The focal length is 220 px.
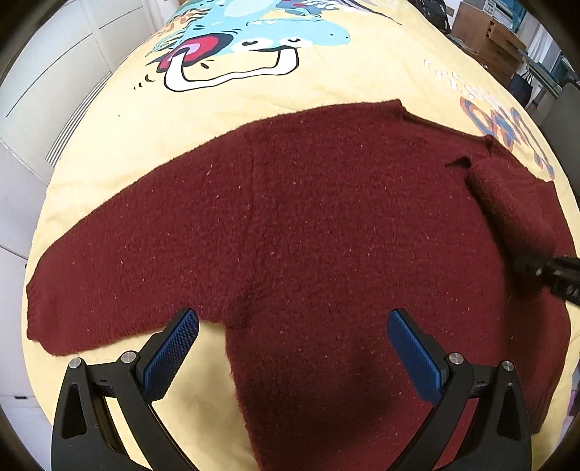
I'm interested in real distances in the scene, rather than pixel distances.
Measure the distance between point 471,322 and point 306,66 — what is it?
39.6 cm

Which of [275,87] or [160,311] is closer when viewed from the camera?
[160,311]

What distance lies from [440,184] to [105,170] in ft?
1.375

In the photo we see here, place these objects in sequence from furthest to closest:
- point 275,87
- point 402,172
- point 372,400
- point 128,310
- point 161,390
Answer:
point 275,87 → point 402,172 → point 128,310 → point 372,400 → point 161,390

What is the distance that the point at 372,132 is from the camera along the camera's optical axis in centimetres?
19.7

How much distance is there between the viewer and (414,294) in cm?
15.8

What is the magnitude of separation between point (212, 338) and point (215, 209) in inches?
4.16

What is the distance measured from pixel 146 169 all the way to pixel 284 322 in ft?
0.753

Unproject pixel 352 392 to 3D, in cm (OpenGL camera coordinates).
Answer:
(4.6, -11.1, -13.7)

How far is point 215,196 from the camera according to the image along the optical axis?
178 millimetres

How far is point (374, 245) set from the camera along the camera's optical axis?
170mm

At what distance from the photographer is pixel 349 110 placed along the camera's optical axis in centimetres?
19.8

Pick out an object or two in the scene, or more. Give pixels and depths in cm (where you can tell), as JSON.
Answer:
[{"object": "yellow bedspread", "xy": [326, 73], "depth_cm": 25.8}, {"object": "folded sleeve", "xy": [514, 210]}, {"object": "dark red knit sweater", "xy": [308, 225], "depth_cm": 17.2}]

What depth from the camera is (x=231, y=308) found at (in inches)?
5.61

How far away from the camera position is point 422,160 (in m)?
0.191

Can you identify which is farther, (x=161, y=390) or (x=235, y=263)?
(x=235, y=263)

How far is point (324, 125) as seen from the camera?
0.197 metres

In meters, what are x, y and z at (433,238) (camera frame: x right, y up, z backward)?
(0.127, 0.006, -0.170)
